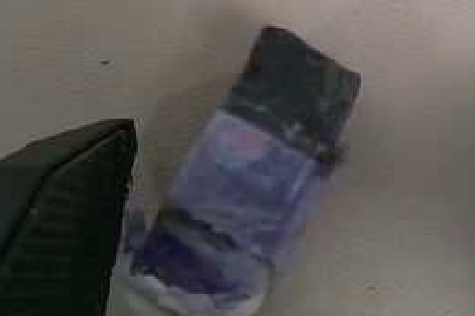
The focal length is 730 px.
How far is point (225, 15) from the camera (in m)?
0.108
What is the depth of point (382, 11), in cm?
10.7
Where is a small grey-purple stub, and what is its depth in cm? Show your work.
Location: (240, 190)
Opposite edges: (184, 159), (301, 232)
Apparent span = √((301 − 184)² + (232 − 159)²) = 138 px
True span ≈ 1.7 cm
Distance = focal length × true span / apparent span = 730 × 1.7 / 138 = 9.0 cm
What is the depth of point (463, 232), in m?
0.101
